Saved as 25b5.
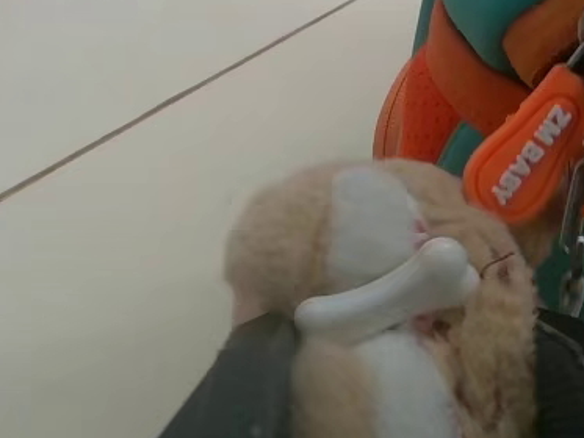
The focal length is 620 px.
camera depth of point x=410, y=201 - 0.092 m
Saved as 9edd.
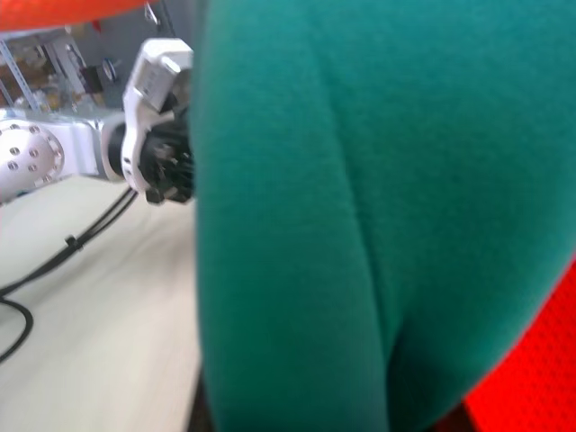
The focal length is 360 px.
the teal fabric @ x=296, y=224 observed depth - 0.043 m
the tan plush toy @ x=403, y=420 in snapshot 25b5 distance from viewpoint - 0.072 m
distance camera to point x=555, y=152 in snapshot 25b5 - 0.094 m
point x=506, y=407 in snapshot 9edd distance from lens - 0.092 m
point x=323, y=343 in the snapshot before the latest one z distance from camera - 0.081 m
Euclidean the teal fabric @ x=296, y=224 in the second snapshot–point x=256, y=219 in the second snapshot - 0.005 m
